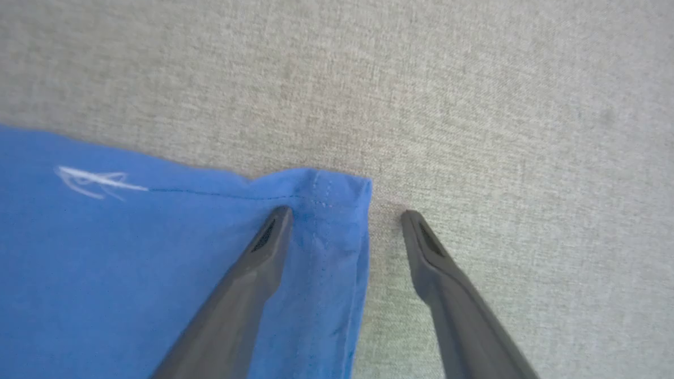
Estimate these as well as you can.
Input: What is the distance between the camera and point (131,262) in cm? Return JSON.
Output: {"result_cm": 8.8}
Input: Point (602,250) or point (53,84), which one's closer? Return JSON.
Output: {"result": "point (53,84)"}
Input: how far is it point (515,188) to point (634,308)
(in cm) Return JSON.
Output: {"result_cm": 9.5}
